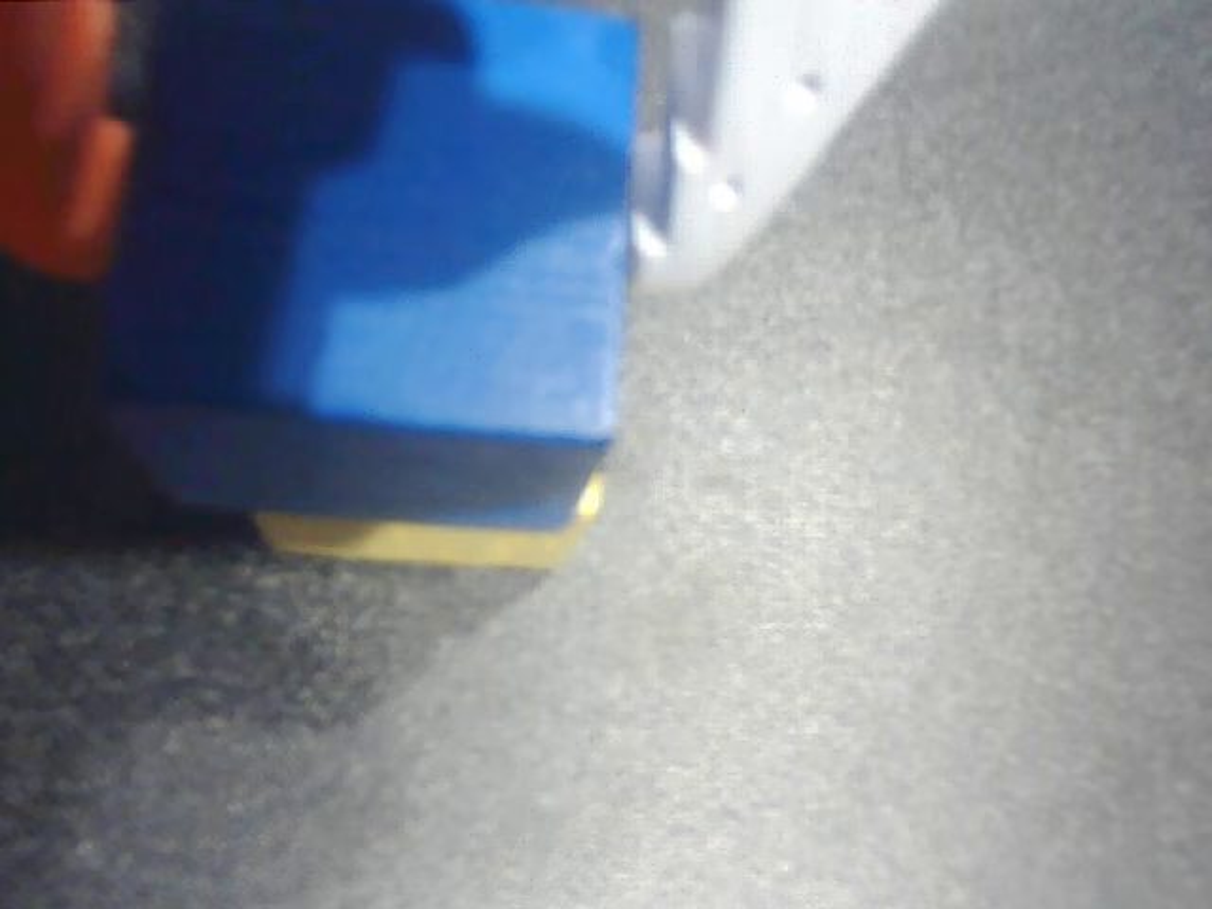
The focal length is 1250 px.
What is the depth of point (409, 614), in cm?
12.8
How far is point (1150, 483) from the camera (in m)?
0.144
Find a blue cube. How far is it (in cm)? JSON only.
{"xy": [377, 247], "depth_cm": 7.5}
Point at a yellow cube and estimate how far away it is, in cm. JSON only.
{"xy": [434, 538], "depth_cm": 11.4}
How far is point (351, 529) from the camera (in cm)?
11.2
